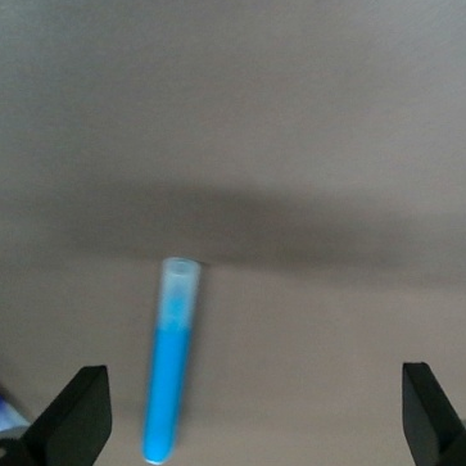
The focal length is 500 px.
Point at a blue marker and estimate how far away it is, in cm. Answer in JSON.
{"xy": [179, 272], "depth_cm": 23.3}
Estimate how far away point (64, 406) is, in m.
0.12
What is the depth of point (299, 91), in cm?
19.7
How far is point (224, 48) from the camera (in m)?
0.19
